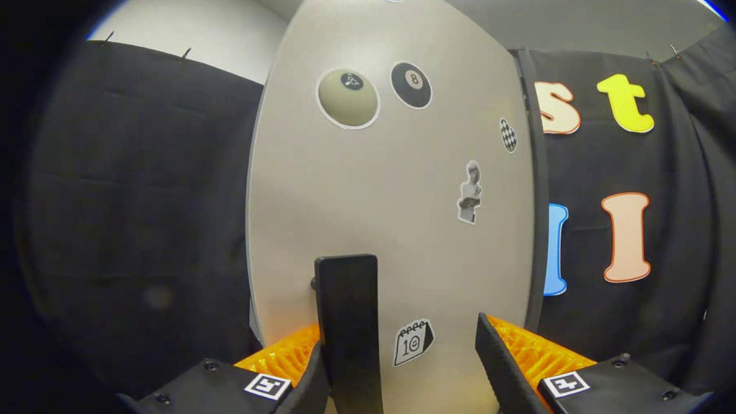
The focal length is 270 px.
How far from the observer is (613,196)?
53.9 centimetres

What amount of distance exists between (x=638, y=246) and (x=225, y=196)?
1508 mm

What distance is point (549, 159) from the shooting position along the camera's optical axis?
0.666m

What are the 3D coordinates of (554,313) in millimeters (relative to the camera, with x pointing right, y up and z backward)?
(547, -375, -595)

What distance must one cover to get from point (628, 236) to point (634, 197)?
0.141m

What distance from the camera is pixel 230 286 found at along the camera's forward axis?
951mm

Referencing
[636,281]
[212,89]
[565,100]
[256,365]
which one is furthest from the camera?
[212,89]

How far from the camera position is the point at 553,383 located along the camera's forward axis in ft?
0.172

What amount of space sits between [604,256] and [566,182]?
0.958 ft

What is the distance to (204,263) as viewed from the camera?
0.895 metres

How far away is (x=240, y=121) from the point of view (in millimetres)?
1114

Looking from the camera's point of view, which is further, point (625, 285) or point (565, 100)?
point (565, 100)

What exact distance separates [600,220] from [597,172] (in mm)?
171

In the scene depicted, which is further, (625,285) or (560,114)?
(560,114)

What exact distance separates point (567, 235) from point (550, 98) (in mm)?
530

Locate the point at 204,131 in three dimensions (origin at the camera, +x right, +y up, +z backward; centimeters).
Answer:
(-73.8, 37.6, -96.5)

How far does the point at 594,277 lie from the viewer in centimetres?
54.4

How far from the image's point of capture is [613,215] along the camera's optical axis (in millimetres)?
535

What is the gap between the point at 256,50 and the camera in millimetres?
1437

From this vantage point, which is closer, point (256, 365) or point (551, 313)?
point (256, 365)

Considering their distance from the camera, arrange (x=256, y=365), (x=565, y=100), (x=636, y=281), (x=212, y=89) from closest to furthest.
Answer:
1. (x=256, y=365)
2. (x=636, y=281)
3. (x=565, y=100)
4. (x=212, y=89)

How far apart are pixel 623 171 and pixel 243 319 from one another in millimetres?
1539

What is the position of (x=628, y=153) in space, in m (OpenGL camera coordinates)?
(0.785, 0.206, -0.509)
